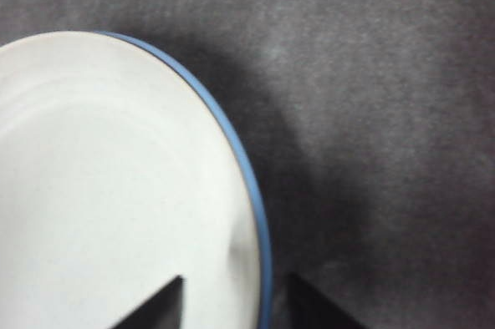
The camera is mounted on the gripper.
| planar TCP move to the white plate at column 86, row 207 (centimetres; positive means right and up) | [-7, 0] |
